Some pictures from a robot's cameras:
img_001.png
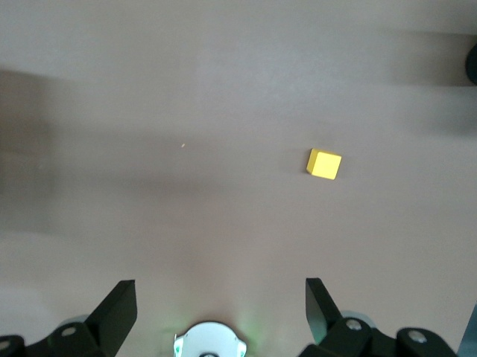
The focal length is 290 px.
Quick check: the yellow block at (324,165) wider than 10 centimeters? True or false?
false

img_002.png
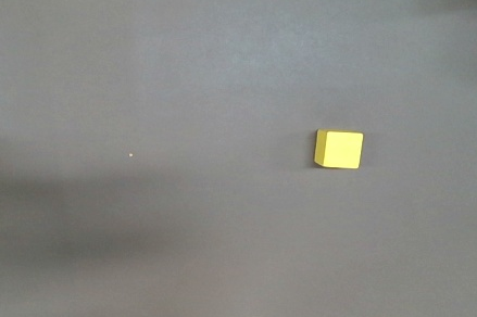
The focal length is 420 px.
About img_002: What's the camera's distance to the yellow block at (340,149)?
about 57.3 centimeters

